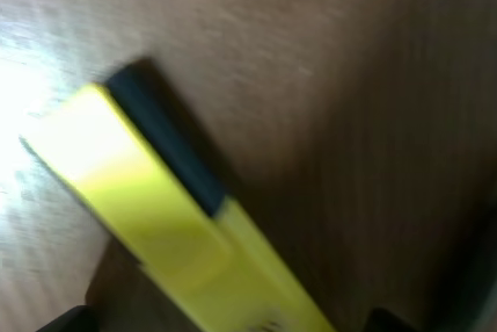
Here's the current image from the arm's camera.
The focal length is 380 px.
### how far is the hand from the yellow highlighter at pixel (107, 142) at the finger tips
Straight-line range from the fingertips to the yellow highlighter at pixel (107, 142): 5.6 cm.

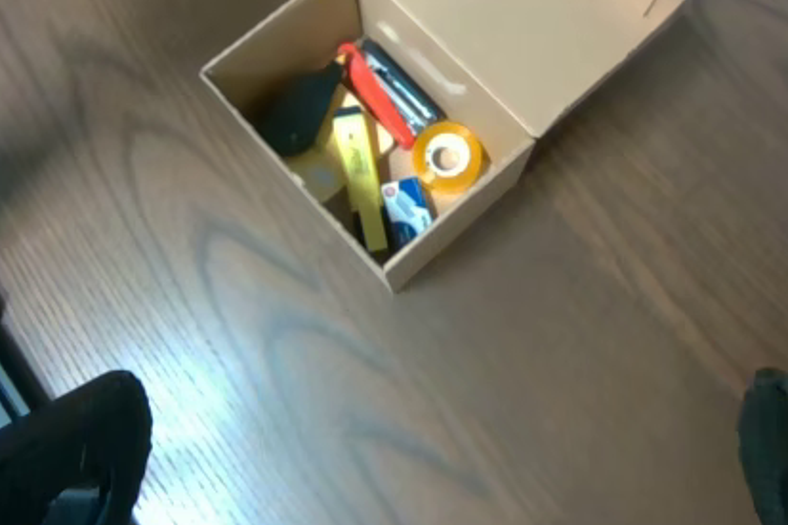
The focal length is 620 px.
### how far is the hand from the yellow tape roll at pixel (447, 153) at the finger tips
Straight-line range from the fingertips to the yellow tape roll at pixel (447, 153): 41.3 cm.

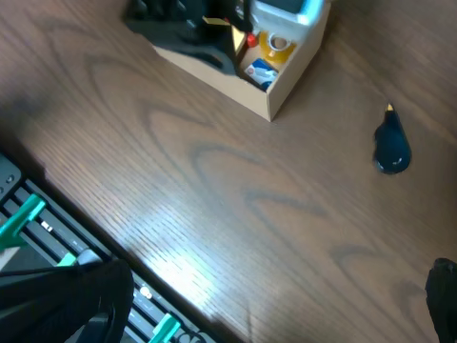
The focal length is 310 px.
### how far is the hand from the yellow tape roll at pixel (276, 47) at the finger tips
Straight-line range from the fingertips to the yellow tape roll at pixel (276, 47): 39.9 cm.

